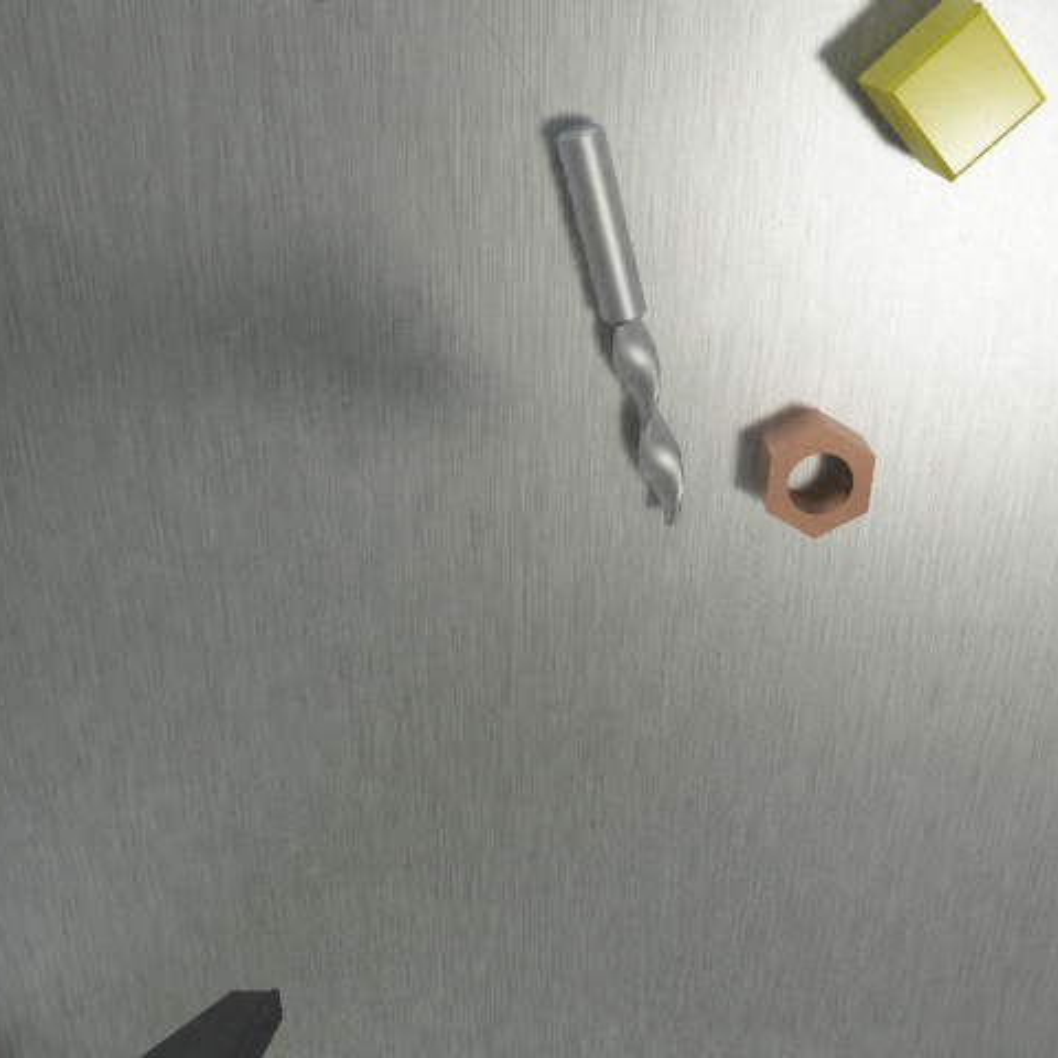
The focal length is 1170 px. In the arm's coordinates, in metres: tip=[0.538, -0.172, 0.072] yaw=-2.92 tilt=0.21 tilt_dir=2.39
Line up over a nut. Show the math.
Nut: at (834, 494)
Where the gripper would land: (623, 475)
Error right in the image ≈ 0.052 m
Error up in the image ≈ -0.006 m
Image right, in the arm's axes = (cos(yaw), sin(yaw)) = (cos(-2.92), sin(-2.92)) = (-0.976, -0.220)
Image up, in the arm's axes = (-sin(yaw), cos(yaw)) = (0.220, -0.976)
Move = error right × image right + error up × image up = 0.052 × (-0.976, -0.220) + (-0.006) × (0.220, -0.976) = (-0.052, -0.006) m
Target = tip + move = (0.538, -0.172) + (-0.052, -0.006) = (0.486, -0.178) m
Length of the move = √((-0.052)² + (-0.006)²) = 0.052 m
Lined up before the move (within 0.02 m)? 0.052 ≥ 0.02, so no
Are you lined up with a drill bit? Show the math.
Drill bit: at (622, 303)
Where the gripper would land: (623, 475)
Error right in the image ≈ 0.000 m
Error up in the image ≈ 0.047 m
Image right, in the arm's axes = (cos(yaw), sin(yaw)) = (cos(-2.92), sin(-2.92)) = (-0.976, -0.220)
Image up, in the arm's axes = (-sin(yaw), cos(yaw)) = (0.220, -0.976)
Move = error right × image right + error up × image up = 0.000 × (-0.976, -0.220) + 0.047 × (0.220, -0.976) = (0.010, -0.046) m
Target = tip + move = (0.538, -0.172) + (0.010, -0.046) = (0.548, -0.218) m
Length of the move = √(0.010² + (-0.046)²) = 0.047 m
Lined up (within 0.02 m)? 0.047 ≥ 0.02, so no
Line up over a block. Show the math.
Block: at (953, 87)
Where the gripper would land: (623, 475)
Error right in the image ≈ 0.068 m
Error up in the image ≈ 0.092 m
Image right, in the arm's axes = (cos(yaw), sin(yaw)) = (cos(-2.92), sin(-2.92)) = (-0.976, -0.220)
Image up, in the arm's axes = (-sin(yaw), cos(yaw)) = (0.220, -0.976)
Move = error right × image right + error up × image up = 0.068 × (-0.976, -0.220) + 0.092 × (0.220, -0.976) = (-0.046, -0.105) m
Target = tip + move = (0.538, -0.172) + (-0.046, -0.105) = (0.492, -0.277) m
Length of the move = √((-0.046)² + (-0.105)²) = 0.115 m
Lined up before the move (within 0.02 m)? 0.115 ≥ 0.02, so no
